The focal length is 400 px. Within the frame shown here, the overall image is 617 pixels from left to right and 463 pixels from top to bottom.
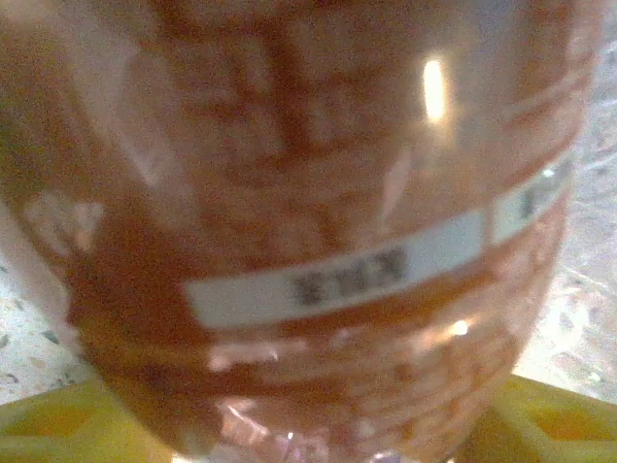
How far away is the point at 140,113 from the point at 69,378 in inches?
2.35

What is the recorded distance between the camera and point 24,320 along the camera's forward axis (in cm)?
7.8

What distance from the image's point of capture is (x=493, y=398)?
0.233 ft

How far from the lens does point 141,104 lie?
0.063 metres

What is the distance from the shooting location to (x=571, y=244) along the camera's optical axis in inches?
4.01

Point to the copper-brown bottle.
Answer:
(305,194)

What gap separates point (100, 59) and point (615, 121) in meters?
0.107

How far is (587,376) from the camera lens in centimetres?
12.2

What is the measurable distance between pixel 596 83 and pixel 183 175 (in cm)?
8.9

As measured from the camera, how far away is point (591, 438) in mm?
64

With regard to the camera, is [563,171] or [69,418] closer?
[69,418]

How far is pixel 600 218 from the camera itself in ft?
0.331

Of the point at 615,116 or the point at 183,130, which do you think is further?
the point at 615,116

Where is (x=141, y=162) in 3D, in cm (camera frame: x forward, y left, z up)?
(6.5, 2.7, 1.1)

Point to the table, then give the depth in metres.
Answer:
[598,246], 0.104 metres

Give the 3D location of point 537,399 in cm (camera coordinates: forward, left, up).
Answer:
(7.0, -4.0, -3.0)

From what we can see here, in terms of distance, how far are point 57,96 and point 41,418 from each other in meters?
0.053

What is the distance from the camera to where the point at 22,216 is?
0.068m
